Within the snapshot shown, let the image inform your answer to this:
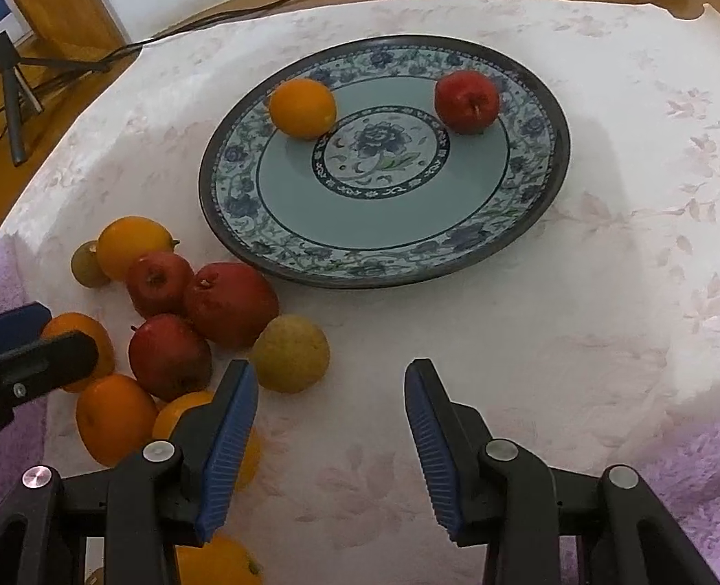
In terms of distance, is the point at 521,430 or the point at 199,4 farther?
the point at 199,4

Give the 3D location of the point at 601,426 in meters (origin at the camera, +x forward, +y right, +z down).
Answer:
(0.119, 0.080, 0.045)

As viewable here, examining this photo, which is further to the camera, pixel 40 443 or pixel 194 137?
pixel 194 137

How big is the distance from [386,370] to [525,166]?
0.10 metres

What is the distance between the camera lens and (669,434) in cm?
11.0

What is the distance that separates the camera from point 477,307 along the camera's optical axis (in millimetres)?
150

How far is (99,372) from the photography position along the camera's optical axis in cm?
15.4

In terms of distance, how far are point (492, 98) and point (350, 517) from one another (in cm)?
17.7

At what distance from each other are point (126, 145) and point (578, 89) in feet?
1.00

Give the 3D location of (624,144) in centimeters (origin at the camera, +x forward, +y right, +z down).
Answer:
(17.2, 13.4, -7.0)

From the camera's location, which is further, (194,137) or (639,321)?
(194,137)

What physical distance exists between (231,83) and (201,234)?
14.4 centimetres

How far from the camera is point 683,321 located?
127 millimetres

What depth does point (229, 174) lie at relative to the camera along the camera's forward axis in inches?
7.82

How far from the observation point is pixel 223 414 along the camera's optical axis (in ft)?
0.29

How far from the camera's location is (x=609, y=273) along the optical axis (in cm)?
14.4

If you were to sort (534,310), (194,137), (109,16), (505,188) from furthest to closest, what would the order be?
1. (109,16)
2. (194,137)
3. (505,188)
4. (534,310)

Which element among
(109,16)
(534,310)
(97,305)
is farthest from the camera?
(109,16)

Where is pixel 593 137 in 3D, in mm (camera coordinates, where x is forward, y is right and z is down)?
(178, 118, -75)

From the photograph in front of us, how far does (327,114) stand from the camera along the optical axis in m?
0.19

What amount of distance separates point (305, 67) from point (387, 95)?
0.06 metres

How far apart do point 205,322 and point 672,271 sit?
0.595 ft

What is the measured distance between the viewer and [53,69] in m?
0.37
